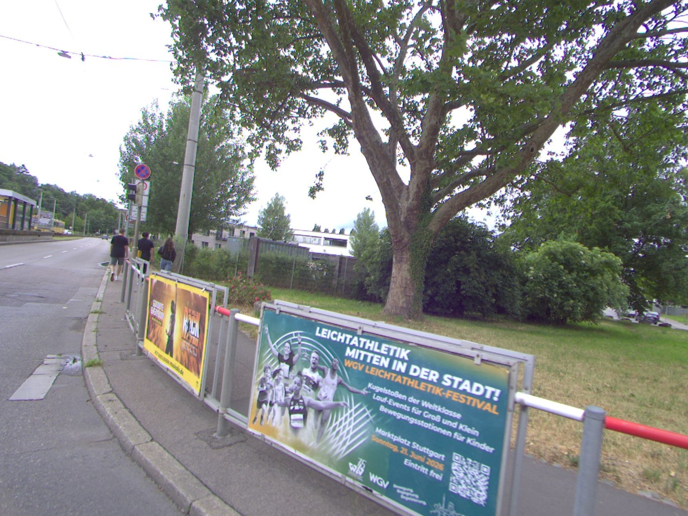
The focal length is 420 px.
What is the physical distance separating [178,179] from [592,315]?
77.1 feet

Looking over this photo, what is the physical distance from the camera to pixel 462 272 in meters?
17.0

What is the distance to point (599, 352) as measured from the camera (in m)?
11.4

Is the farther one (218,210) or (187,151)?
(218,210)

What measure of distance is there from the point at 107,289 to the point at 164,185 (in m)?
15.4

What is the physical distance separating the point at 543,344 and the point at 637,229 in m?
21.4

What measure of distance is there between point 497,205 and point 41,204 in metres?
46.7

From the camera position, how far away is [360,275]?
20.3 metres

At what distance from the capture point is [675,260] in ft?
79.8

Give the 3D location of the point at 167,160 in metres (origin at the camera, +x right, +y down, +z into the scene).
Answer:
(-11.11, -5.94, 27.66)

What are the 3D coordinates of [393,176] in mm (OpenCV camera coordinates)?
(1350, -2113, 11431)

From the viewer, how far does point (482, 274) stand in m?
16.4

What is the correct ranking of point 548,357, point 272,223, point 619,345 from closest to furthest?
point 548,357 → point 619,345 → point 272,223

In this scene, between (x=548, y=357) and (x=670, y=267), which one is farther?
(x=670, y=267)

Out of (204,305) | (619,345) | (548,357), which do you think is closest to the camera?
(204,305)

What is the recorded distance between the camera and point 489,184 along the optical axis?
986cm

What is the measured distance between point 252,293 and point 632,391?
8145 millimetres

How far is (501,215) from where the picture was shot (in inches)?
760

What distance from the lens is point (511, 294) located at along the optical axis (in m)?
16.5

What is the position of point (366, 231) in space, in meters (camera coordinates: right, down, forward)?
(3.34, -3.76, 62.32)

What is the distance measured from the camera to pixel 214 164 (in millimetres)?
29315

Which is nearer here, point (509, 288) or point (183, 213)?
point (509, 288)

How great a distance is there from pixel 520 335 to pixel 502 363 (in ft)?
22.3
